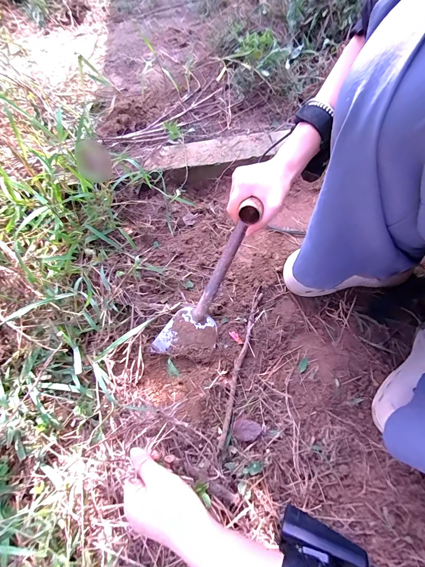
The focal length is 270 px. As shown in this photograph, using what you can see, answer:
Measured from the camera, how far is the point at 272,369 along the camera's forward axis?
464 mm

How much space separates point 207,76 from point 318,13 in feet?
1.110

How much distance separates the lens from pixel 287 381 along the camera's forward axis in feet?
1.473

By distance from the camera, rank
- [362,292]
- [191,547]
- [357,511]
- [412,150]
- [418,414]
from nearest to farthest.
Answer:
[412,150] < [191,547] < [418,414] < [357,511] < [362,292]

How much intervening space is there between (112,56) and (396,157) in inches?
48.46

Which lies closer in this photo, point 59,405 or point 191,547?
point 191,547

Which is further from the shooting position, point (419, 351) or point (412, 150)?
point (419, 351)

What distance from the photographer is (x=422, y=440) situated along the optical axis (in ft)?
0.983

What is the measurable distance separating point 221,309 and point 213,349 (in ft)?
0.264

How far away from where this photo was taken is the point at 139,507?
26.5 centimetres

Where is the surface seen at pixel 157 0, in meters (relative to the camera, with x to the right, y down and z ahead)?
(-0.246, -1.265, 1.225)

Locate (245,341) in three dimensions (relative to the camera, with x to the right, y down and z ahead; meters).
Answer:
(0.056, 0.100, 0.473)

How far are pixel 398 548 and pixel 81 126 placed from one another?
1.072 m

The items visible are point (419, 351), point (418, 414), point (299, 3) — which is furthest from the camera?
point (299, 3)

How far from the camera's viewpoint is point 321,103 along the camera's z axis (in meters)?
0.364

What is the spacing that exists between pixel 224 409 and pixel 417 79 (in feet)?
1.393

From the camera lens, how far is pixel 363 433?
417 millimetres

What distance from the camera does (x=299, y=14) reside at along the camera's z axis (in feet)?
2.468

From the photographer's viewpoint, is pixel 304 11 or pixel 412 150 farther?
pixel 304 11

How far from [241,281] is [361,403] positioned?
284mm

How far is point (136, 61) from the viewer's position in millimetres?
992

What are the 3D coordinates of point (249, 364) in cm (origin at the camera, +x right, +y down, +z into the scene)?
(6.4, 13.7, 46.6)

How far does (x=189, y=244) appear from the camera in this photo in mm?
576
